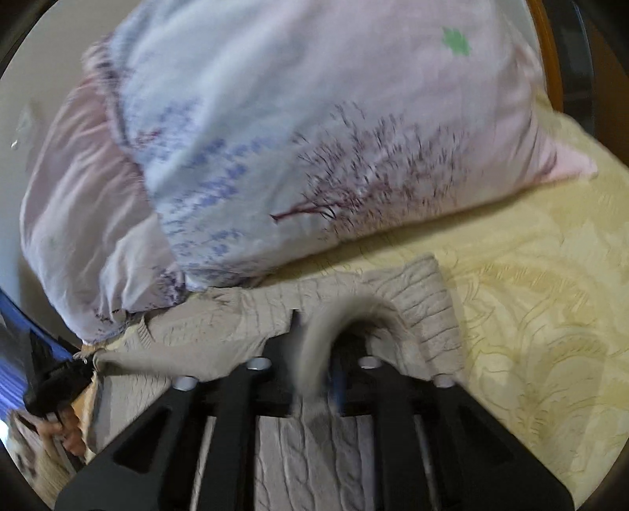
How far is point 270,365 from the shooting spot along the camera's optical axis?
80mm

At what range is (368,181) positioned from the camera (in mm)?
137

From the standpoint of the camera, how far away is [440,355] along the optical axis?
0.322 ft

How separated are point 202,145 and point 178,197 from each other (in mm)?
57

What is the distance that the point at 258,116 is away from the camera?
0.124m

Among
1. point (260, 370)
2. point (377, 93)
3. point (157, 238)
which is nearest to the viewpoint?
point (260, 370)

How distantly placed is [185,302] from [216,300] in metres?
0.073

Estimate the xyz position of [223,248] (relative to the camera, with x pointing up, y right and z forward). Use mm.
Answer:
(6, -72, 184)

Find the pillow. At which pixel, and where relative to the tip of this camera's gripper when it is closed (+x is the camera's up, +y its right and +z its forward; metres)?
(315, 118), offset (0.114, 0.000, -0.009)

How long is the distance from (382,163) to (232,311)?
0.168 metres

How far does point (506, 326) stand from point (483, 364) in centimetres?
2.6

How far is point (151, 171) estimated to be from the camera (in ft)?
0.582

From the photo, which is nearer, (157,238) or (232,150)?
(232,150)

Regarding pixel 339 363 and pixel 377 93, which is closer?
pixel 339 363

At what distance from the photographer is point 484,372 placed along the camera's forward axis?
9.5 centimetres

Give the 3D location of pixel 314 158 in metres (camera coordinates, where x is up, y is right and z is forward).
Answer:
(0.057, 0.001, 0.134)

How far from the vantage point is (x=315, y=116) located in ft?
0.394

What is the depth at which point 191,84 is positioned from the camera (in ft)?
0.408
